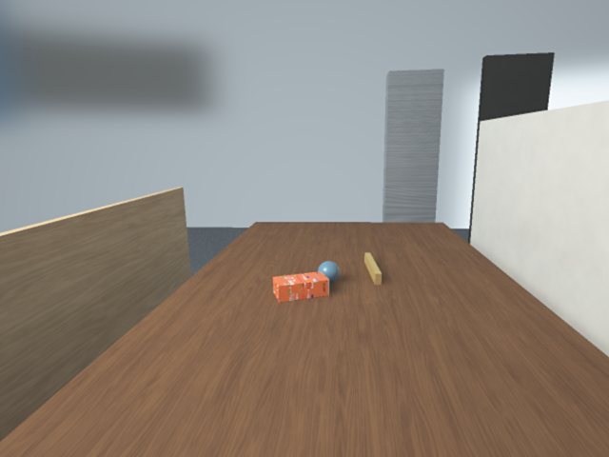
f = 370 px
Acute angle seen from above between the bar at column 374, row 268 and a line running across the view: 89 deg
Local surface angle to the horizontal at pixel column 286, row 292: 90 deg
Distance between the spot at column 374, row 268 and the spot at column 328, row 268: 10.1 centimetres
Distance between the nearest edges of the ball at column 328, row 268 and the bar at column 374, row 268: 6.8 centimetres
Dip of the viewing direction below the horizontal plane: 13 deg
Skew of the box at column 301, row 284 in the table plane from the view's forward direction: 74 deg
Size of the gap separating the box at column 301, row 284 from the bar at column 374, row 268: 10.2 centimetres
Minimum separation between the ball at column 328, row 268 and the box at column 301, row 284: 0.7 centimetres
